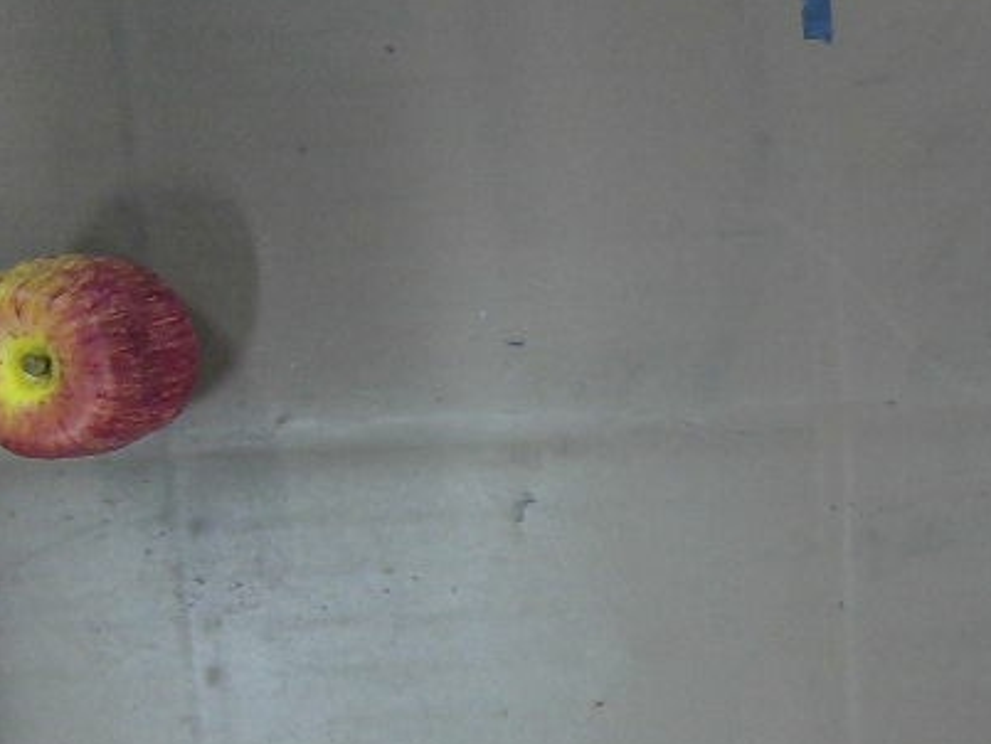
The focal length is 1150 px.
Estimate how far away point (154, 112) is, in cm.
40.7
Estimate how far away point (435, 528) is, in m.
0.427
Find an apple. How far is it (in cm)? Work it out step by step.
Position in the image: (77, 351)
Endpoints: (52, 257), (101, 451)
Size in pixels = √((101 − 52)² + (451 − 257)²) = 200 px
True size ≈ 6.4 cm
Depth = focal length × true size ÷ size in pixels = 1150 × 6.4 ÷ 200 = 36.8 cm
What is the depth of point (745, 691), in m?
0.434
